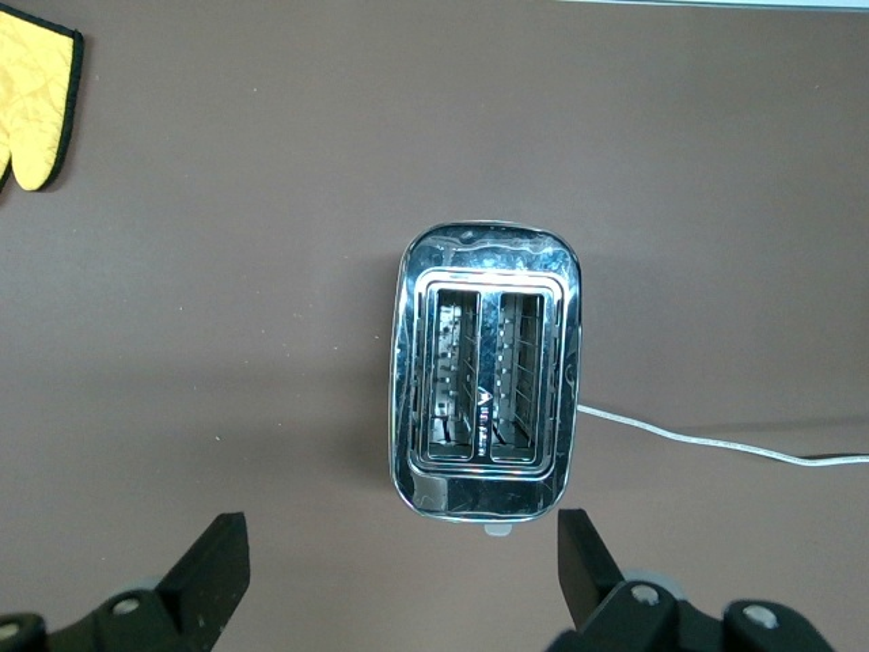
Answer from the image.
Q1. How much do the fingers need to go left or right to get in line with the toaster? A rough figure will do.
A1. From here, 5 cm to the right.

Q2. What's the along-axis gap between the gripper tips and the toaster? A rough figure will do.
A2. About 27 cm.

